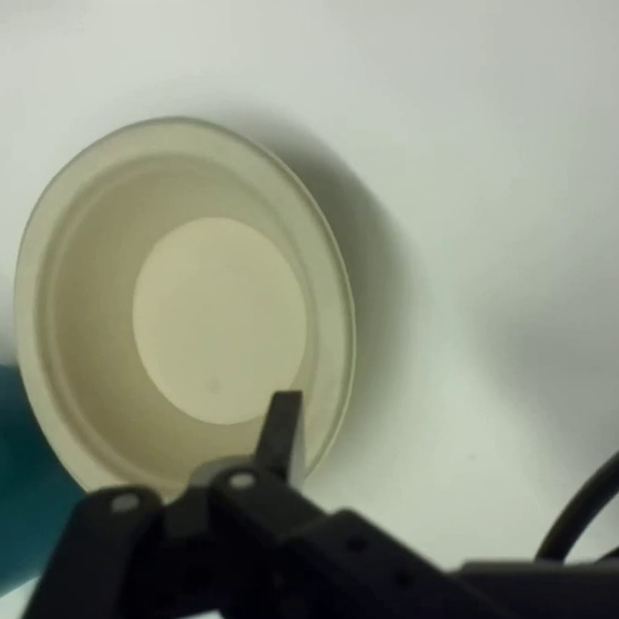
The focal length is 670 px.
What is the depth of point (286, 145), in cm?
26.6
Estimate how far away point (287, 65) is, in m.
0.263
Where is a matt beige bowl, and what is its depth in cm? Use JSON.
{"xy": [183, 293], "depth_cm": 29.0}
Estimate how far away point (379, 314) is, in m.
0.257
